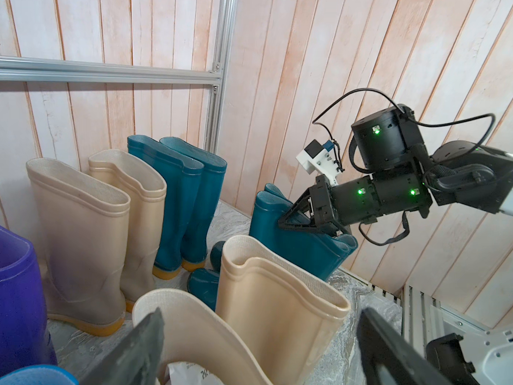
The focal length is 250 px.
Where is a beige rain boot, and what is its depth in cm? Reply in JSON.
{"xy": [82, 207], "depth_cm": 32.5}
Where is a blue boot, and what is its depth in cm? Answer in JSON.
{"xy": [180, 169], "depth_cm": 44.4}
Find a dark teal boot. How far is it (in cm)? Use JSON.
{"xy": [317, 253], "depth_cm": 37.2}
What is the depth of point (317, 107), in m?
0.689
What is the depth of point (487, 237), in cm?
57.6
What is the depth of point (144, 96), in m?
0.617
